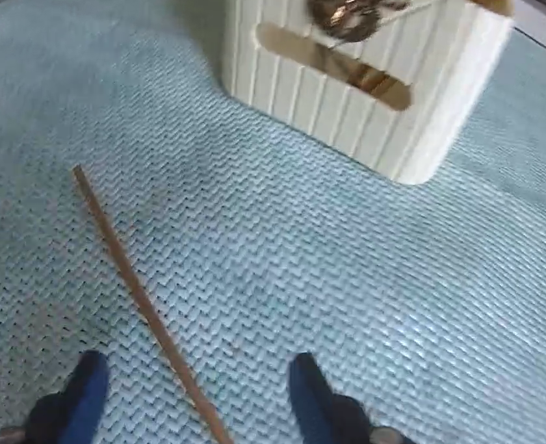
- In this photo, does the surface at (x=227, y=357) lie less than 28 centimeters from the point the shot was taken from?
Options: Yes | No
- Yes
- I need to know: is the surface at (x=92, y=18) nearer the camera than the surface at (x=394, y=220) is?
Options: Yes | No
- No
- Looking at this photo, is the surface at (x=182, y=262) or the surface at (x=195, y=164) farther from where the picture was taken?
Options: the surface at (x=195, y=164) | the surface at (x=182, y=262)
- the surface at (x=195, y=164)
- Report the depth value at the surface at (x=413, y=119).
Options: 9.6 centimeters | 20.3 centimeters
- 20.3 centimeters
- Tell me how far into the scene the surface at (x=186, y=192) sits, measured from the camera.
Options: 21.0 centimeters | 38.3 centimeters
- 21.0 centimeters
